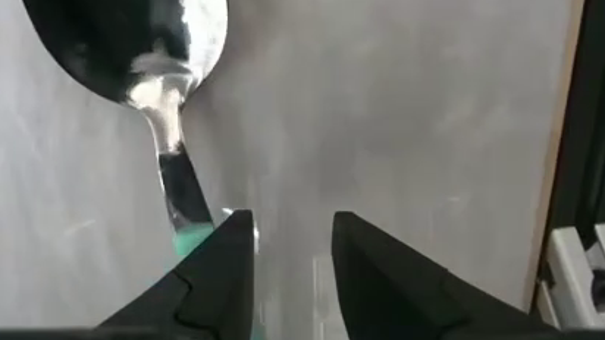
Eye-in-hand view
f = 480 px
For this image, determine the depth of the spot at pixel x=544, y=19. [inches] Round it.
5

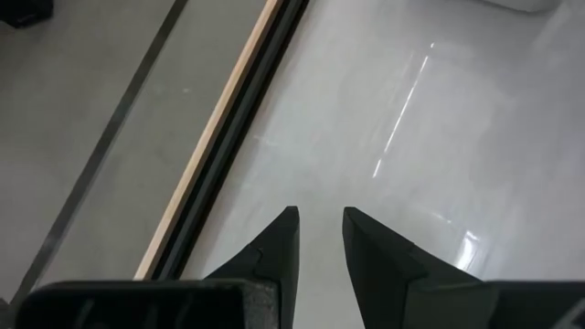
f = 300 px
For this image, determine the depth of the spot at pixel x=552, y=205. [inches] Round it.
8

